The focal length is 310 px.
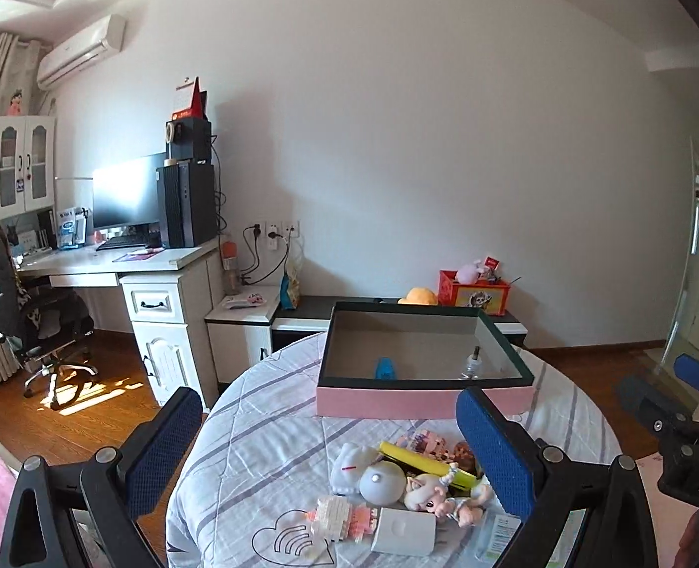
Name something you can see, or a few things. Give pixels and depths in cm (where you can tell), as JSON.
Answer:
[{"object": "desk", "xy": [136, 266], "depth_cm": 98.3}, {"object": "round table", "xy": [259, 446], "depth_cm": 29.1}, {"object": "office chair", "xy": [35, 332]}, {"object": "white dome", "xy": [382, 481], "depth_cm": 22.2}]

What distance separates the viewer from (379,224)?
151.0 cm

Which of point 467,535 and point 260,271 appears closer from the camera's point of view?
point 467,535

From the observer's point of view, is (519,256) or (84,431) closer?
(84,431)

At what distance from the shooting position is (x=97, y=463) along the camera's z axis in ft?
0.159

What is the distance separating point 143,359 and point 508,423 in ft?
4.746

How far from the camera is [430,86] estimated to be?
1.304 m

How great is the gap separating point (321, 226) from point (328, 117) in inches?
21.87

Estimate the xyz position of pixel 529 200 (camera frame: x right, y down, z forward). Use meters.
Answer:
(1.021, -0.478, 1.471)

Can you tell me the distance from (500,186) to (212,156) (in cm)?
151.4

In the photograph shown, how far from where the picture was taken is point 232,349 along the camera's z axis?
4.181ft

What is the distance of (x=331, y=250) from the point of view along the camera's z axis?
1.543m

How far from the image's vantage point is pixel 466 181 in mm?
1449

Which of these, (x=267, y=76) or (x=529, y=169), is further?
(x=529, y=169)

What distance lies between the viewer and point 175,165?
1060 mm

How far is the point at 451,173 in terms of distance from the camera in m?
1.438

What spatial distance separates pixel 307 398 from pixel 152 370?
45.14 inches

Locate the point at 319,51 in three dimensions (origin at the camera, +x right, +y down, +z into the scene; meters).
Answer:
(-0.127, -1.197, 1.238)
